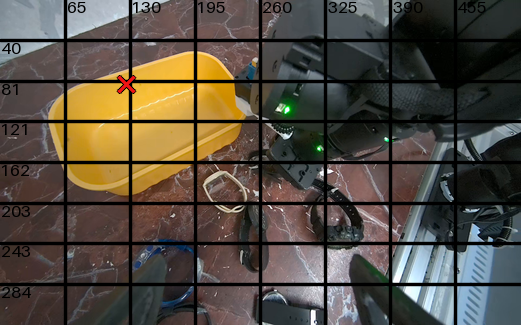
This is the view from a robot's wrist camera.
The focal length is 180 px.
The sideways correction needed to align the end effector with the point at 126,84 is 20.8 centimetres to the left.
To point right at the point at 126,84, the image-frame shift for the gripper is up.
